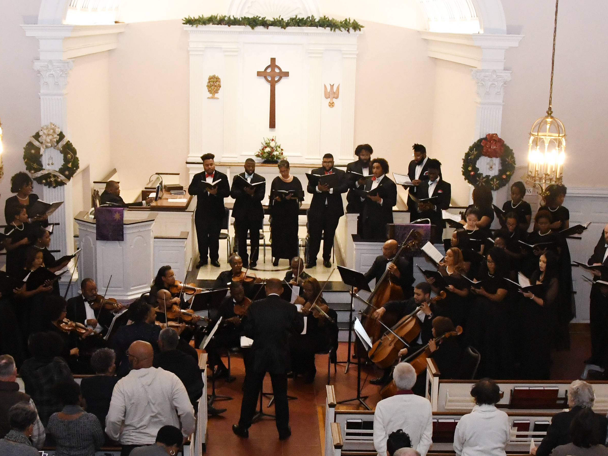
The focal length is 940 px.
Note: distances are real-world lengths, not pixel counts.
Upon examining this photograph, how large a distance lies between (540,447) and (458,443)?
746 millimetres

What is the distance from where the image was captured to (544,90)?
15.4 m

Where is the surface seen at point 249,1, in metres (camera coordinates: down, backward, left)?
(-4.68, -19.60, 1.12)

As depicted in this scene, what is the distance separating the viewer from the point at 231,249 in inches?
678

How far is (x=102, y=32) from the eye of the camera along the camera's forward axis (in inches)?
678

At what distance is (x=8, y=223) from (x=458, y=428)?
799cm

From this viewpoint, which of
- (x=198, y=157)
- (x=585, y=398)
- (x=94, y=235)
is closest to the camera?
(x=585, y=398)

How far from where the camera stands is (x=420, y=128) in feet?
66.1

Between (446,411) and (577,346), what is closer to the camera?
(446,411)

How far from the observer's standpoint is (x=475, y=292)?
1162 cm

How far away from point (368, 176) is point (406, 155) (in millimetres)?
5475

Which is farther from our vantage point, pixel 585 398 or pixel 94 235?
pixel 94 235

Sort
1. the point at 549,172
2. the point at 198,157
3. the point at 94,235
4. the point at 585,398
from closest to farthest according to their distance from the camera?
1. the point at 585,398
2. the point at 549,172
3. the point at 94,235
4. the point at 198,157

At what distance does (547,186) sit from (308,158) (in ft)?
33.1

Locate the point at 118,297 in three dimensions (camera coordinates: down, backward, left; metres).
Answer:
(1.05, -14.25, 2.80)

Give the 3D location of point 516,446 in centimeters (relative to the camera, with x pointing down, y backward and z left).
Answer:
(206, -884, -200)

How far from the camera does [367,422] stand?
9042 millimetres

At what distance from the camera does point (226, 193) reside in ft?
49.7

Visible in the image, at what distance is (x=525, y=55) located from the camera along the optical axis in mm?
15245

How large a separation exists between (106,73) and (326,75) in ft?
14.8

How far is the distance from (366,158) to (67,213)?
4.98m

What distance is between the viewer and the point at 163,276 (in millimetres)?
11306

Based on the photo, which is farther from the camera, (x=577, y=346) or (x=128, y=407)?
(x=577, y=346)
